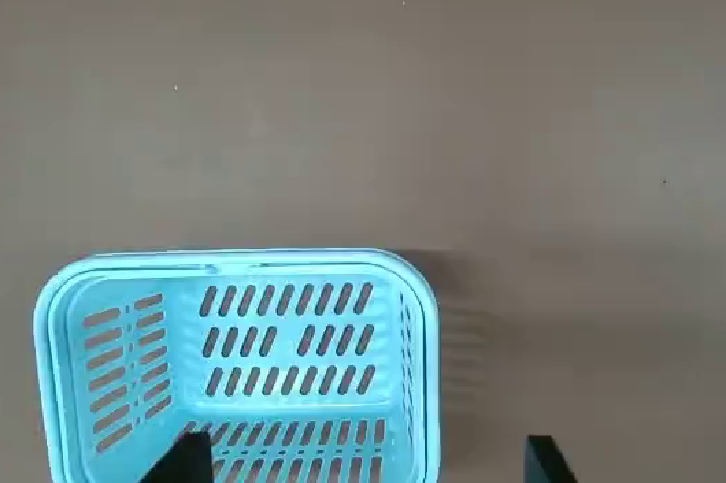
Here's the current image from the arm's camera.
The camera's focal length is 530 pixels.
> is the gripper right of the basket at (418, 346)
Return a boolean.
false
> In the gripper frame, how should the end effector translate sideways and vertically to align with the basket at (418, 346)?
right by 1.9 cm; down by 4.4 cm
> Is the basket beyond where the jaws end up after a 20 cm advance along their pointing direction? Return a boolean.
true
